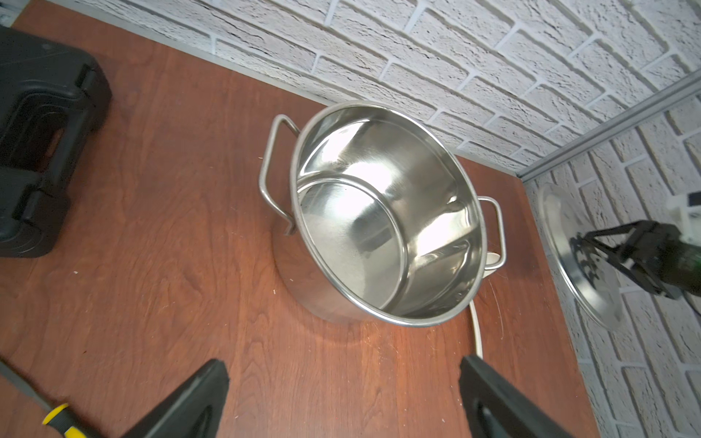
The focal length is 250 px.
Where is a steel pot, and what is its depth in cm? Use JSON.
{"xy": [380, 247], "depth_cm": 43.8}
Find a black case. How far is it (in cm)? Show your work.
Position in the image: (54, 87)
Opposite edges: (55, 43), (55, 241)
Apparent span = 241 − 43 = 198 px
Real span ≈ 20.5 cm
Distance = focal length × real span / apparent span = 250 × 20.5 / 198 = 25.9 cm
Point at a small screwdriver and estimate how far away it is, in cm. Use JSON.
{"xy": [59, 418], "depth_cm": 22.1}
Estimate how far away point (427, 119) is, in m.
0.595
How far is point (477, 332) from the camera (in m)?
0.456
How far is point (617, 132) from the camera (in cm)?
59.8
